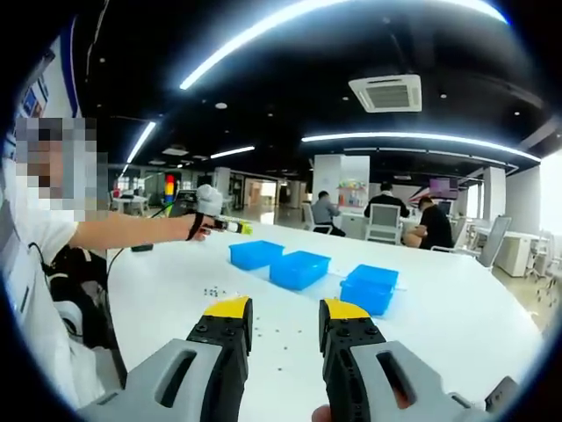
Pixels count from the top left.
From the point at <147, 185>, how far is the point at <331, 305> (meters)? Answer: 6.11 m.
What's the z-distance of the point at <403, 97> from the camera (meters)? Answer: 1.74 m.
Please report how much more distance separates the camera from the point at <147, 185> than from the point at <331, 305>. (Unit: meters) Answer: 4.38 m.
